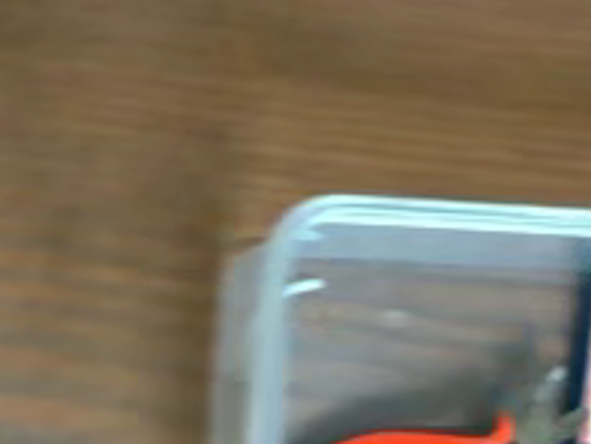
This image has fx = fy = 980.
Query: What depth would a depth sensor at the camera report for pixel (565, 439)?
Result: 37.1 centimeters
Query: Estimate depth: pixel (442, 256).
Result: 37.9 centimeters
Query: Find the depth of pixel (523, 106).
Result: 40.0 centimeters
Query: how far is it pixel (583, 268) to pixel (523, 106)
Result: 6.6 centimeters
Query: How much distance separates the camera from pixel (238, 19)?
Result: 36.6 centimeters
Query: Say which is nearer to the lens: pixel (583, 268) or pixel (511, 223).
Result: Pixel (511, 223)
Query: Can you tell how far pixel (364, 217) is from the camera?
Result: 26.4 centimeters
